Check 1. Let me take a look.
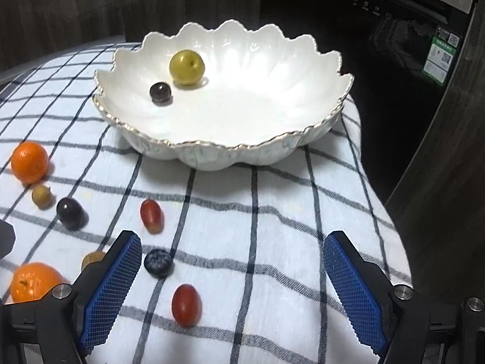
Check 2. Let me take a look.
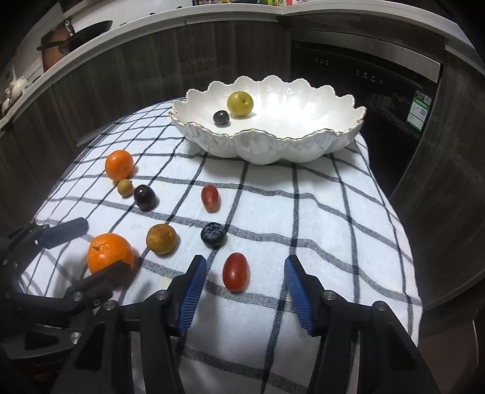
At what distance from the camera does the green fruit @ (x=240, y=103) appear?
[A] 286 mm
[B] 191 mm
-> A
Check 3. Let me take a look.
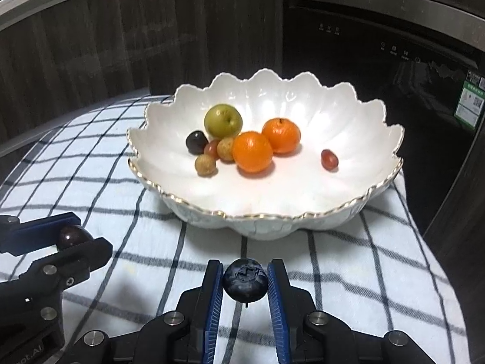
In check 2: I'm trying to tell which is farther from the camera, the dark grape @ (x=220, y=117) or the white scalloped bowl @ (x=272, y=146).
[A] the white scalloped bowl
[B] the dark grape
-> B
